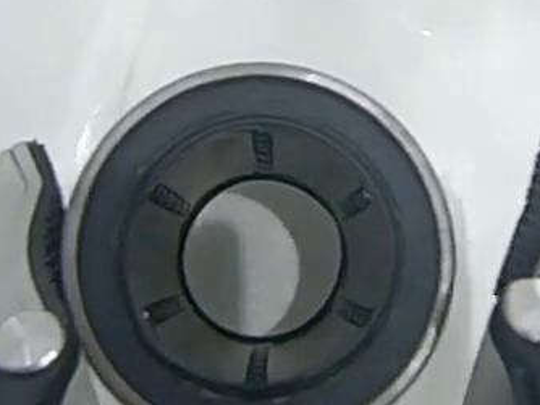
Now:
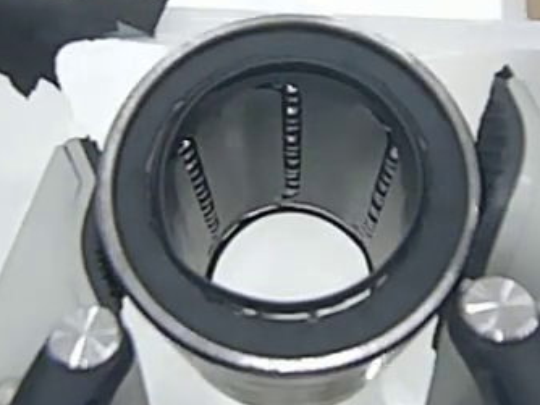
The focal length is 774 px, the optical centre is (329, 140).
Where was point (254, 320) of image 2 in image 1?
moved
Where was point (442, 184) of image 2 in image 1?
moved
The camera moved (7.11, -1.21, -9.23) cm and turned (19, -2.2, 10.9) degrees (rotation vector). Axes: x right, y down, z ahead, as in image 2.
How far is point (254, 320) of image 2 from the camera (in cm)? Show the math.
In image 1: it moved, so can't triangulate
Depth ≈ 9.8 cm
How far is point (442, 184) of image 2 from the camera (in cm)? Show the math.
In image 1: it moved, so can't triangulate
Depth ≈ 10.5 cm
